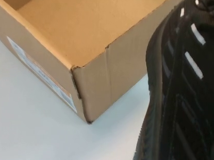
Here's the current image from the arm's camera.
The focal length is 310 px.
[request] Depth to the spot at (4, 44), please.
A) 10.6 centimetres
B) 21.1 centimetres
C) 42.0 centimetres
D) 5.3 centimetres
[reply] C
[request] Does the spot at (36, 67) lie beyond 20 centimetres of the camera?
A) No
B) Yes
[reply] B
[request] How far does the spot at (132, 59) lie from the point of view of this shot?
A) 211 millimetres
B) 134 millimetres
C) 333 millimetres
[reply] C
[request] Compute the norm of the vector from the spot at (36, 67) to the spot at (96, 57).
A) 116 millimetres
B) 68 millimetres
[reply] A
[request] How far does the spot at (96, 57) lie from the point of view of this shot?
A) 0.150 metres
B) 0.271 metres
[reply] B
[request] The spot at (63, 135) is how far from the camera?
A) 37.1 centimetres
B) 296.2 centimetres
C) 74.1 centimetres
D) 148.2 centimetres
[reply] A
